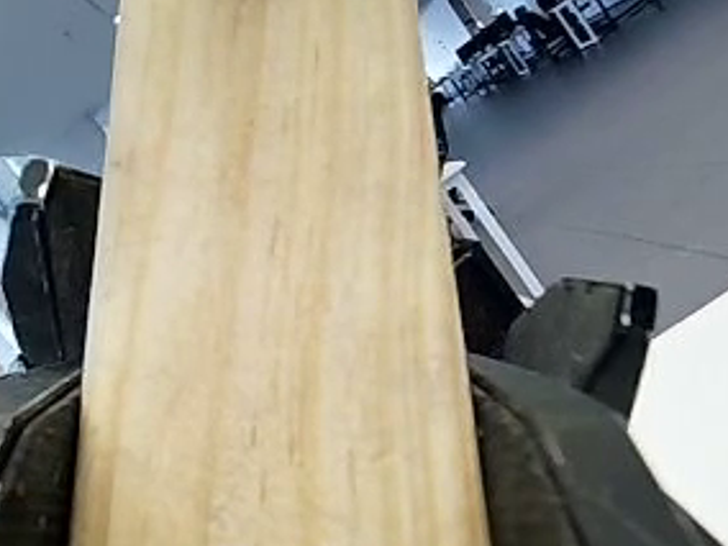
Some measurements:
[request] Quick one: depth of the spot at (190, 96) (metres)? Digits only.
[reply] 0.099
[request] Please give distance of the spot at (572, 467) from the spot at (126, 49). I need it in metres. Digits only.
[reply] 0.076
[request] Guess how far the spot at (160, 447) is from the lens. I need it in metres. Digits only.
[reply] 0.077
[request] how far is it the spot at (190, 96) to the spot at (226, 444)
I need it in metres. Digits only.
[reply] 0.046
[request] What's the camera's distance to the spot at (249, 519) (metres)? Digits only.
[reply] 0.074
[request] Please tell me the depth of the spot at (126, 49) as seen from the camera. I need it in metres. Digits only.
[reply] 0.102
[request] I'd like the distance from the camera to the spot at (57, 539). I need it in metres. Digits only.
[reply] 0.071
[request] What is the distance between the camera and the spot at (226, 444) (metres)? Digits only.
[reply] 0.078
